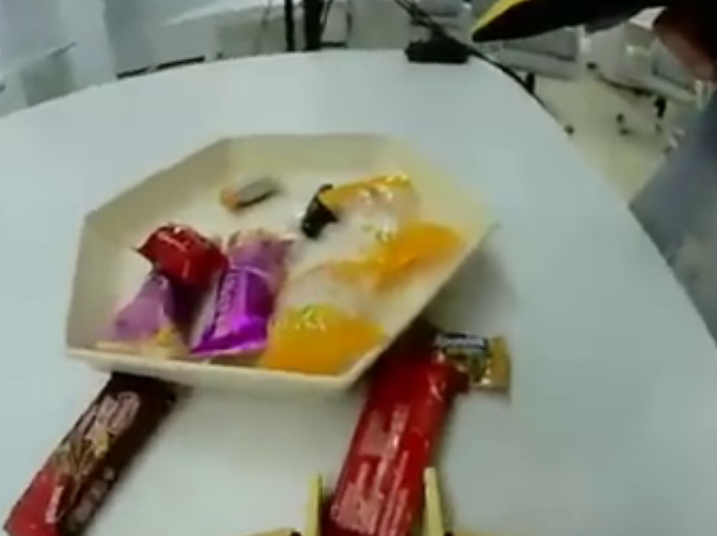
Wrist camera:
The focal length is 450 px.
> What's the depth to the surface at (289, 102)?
18.0 inches.
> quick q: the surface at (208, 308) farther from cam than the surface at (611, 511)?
Yes.
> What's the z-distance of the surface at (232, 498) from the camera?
5.4 inches.
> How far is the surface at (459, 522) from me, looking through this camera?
5.0 inches.
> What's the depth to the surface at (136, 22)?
151.8 inches.
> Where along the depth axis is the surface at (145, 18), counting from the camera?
151.4 inches.
